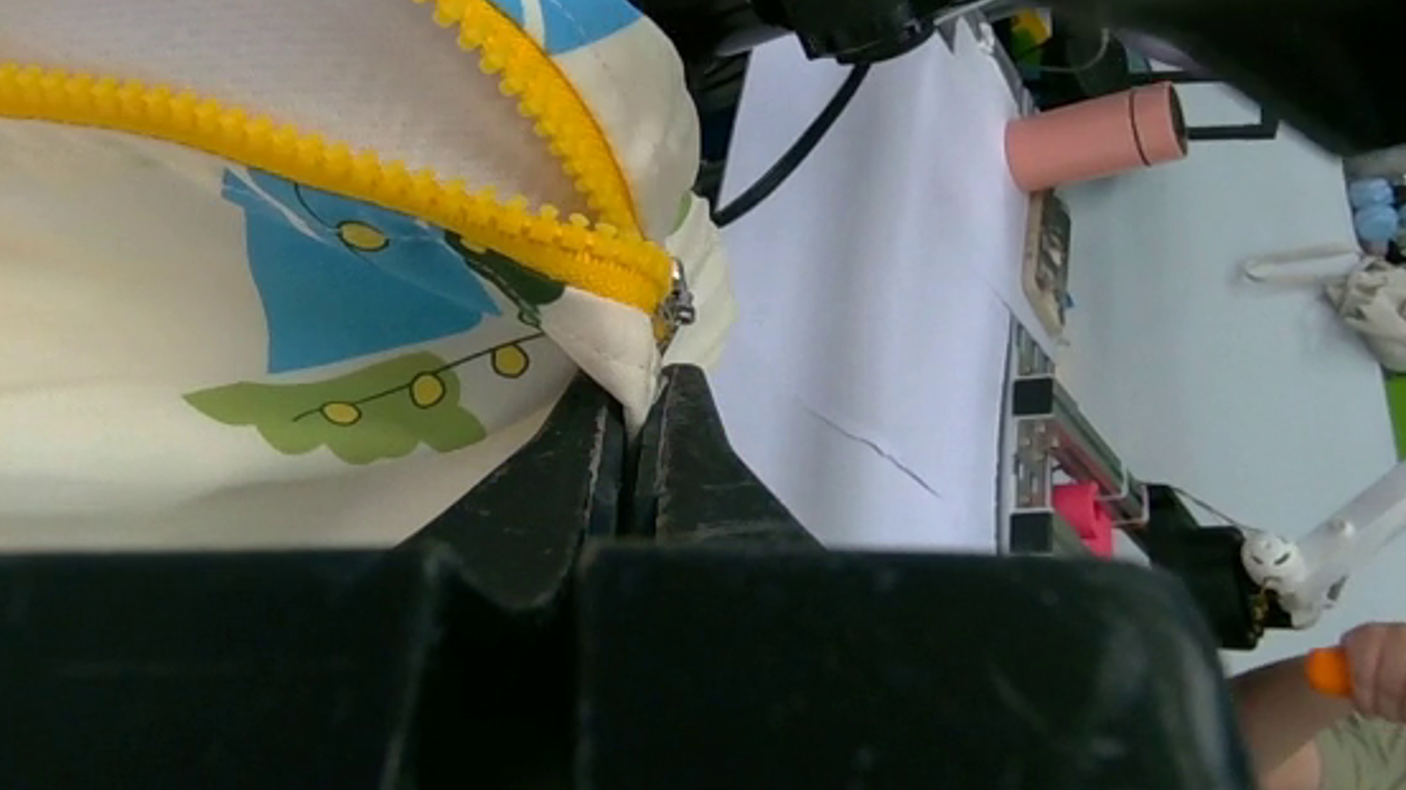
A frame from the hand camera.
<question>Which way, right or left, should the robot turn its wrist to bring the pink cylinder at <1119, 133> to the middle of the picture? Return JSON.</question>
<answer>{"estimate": "right"}</answer>
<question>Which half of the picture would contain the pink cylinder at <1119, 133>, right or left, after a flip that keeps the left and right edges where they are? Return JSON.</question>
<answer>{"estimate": "right"}</answer>
